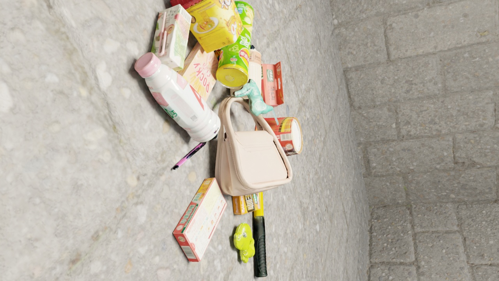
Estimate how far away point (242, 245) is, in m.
0.843
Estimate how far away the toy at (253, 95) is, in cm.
84.2
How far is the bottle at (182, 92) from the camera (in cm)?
64.5
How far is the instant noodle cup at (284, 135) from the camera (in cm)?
106.1
